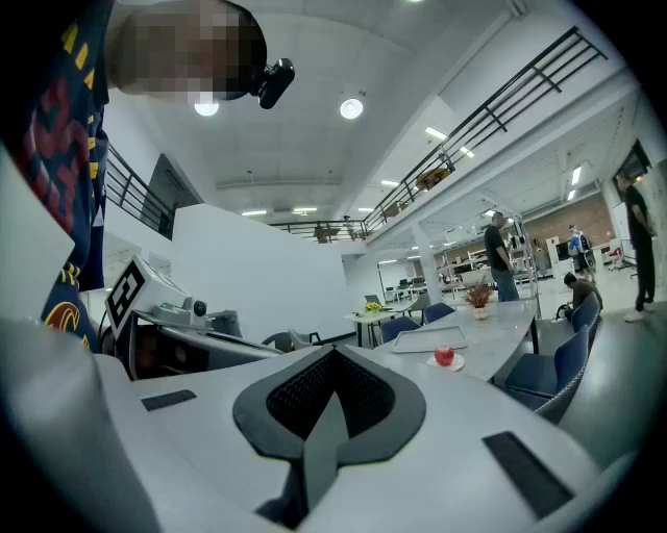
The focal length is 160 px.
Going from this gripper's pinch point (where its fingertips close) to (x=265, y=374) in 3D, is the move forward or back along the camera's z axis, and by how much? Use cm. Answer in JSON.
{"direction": "back", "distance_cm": 4.3}

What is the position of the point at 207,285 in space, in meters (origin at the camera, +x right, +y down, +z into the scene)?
(-2.181, 0.262, 2.271)

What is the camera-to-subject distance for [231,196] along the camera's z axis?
5.423m

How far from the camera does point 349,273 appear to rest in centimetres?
561.6

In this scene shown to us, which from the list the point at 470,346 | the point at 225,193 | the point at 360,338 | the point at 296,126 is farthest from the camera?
the point at 225,193

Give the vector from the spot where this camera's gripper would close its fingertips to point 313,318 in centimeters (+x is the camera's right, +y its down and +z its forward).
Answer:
(-43.8, 93.5, 305.8)

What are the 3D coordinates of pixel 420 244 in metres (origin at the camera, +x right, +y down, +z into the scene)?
(2.080, -0.642, 3.501)

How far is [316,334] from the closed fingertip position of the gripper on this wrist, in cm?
203.8

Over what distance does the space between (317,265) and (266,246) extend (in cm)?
117.1

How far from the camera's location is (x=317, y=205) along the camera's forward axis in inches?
280.51

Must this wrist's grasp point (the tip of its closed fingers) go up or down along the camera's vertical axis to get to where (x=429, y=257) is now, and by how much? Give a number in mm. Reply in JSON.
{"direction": "up", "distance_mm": 353}

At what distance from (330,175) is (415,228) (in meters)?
4.086

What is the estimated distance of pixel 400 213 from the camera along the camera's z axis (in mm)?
3812

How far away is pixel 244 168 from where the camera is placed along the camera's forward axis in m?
4.501

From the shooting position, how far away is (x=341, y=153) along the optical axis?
4.807 meters

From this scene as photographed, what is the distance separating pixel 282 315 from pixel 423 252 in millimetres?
3418

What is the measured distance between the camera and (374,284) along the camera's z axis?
5.951 metres

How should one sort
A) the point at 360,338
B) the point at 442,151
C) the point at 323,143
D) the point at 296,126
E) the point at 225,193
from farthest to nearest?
the point at 225,193
the point at 323,143
the point at 296,126
the point at 442,151
the point at 360,338

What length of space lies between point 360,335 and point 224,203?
7263 millimetres

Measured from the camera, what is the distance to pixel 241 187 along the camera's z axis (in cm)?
519.4

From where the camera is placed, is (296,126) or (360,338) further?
(296,126)

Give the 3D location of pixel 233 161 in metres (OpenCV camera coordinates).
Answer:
(-3.404, -3.687, 4.149)

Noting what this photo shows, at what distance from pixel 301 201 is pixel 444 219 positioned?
5.729 metres

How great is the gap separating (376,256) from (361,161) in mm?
3640

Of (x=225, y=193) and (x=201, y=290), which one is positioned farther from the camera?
(x=225, y=193)

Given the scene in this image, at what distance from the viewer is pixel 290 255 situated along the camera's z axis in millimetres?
3188

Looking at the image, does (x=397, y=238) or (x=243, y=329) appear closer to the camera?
(x=243, y=329)
